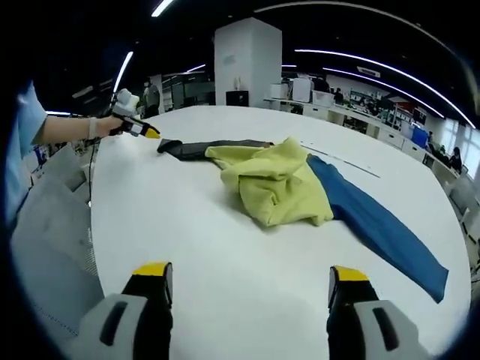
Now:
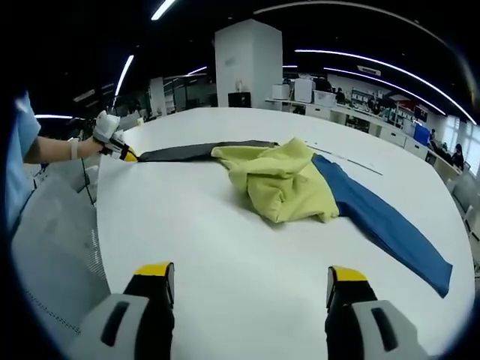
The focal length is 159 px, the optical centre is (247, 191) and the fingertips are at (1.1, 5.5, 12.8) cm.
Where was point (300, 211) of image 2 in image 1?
[293, 213]
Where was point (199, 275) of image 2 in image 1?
[192, 277]
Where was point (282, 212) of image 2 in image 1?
[274, 215]
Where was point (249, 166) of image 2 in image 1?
[241, 168]
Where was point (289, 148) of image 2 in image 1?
[283, 149]
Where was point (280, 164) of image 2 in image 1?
[273, 165]
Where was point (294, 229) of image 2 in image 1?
[287, 232]
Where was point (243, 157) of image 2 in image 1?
[237, 158]
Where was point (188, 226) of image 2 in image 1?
[180, 227]
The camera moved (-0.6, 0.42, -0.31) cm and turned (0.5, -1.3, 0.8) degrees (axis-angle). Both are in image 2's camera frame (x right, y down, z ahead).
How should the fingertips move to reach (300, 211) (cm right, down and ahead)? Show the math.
In image 1: (293, 213)
Lens distortion: small
Corrected for the turn = (293, 213) rotated by (-0.5, 1.3, -0.8) degrees = (297, 214)
Disparity in x = 297 - 300 = -3 px, too small to triangulate
Depth ≈ 21.1 cm
Right of the camera ≈ 7.3 cm
Down from the camera ≈ 2.7 cm
From the fingertips = (right, down, depth) - fingertips = (7.3, 2.7, 21.1) - (1.1, 5.5, 12.8) = (6.2, -2.8, 8.3) cm
If I closed now, would that point be between the fingertips? no
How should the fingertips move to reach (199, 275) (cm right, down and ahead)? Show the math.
In image 1: (192, 277)
Lens distortion: too large to triangulate
Depth ≈ 15.2 cm
Right of the camera ≈ -5.4 cm
Down from the camera ≈ 9.3 cm
From the fingertips = (right, down, depth) - fingertips = (-5.4, 9.3, 15.2) - (1.1, 5.5, 12.8) = (-6.5, 3.8, 2.4) cm
If I closed now, would that point be between the fingertips? no
